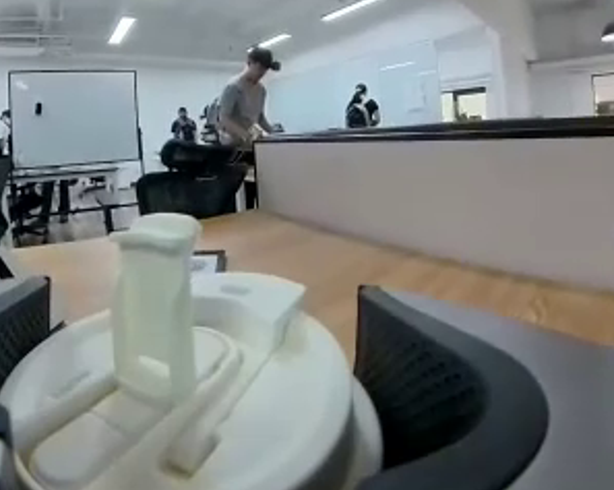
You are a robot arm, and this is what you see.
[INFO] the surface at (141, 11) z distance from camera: 4072 mm
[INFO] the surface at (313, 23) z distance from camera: 5517 mm
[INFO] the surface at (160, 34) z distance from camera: 4738 mm
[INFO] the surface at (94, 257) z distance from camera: 647 mm
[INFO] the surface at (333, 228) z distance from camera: 916 mm
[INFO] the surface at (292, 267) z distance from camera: 670 mm
